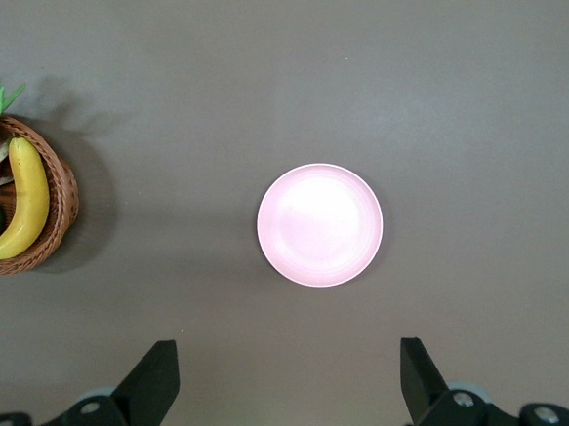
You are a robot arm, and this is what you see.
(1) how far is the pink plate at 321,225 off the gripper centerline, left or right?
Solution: 1.0 inches to the right to line up with the pink plate at 321,225.
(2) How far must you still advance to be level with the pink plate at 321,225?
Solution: Approx. 17.5 inches.
